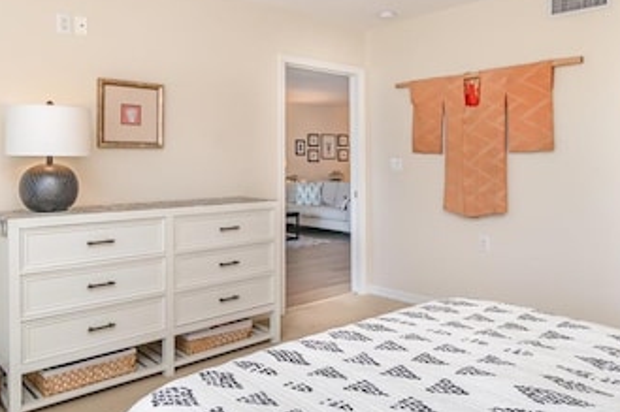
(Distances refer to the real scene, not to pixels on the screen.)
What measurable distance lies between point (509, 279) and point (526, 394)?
8.77ft

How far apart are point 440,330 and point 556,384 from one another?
515 mm

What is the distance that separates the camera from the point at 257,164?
13.2 feet

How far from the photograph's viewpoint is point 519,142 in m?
3.73

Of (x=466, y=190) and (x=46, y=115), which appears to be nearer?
(x=46, y=115)

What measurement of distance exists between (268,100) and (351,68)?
101 centimetres

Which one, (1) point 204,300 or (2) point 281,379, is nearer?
(2) point 281,379

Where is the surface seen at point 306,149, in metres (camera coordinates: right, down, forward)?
(-0.07, -1.15, 10.17)

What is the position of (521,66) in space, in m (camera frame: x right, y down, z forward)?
(1.52, -1.02, 3.66)

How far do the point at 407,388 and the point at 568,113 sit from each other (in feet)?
9.19

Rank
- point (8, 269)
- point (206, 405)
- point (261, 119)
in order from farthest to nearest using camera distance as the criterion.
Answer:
point (261, 119) → point (8, 269) → point (206, 405)

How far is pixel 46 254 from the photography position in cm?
255

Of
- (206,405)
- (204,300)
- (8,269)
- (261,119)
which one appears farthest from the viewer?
(261,119)

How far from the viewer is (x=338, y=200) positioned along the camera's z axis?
325 inches

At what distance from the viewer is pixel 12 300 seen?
97.3 inches

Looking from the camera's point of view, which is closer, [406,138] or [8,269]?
[8,269]

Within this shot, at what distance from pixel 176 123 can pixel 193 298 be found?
1206 mm

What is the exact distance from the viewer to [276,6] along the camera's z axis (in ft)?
13.1

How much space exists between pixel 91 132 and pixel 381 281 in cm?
283

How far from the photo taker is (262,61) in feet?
13.1

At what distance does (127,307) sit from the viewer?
286cm

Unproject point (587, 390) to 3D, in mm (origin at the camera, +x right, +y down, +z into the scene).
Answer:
(736, 483, 1420)

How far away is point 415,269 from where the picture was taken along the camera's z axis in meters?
4.51
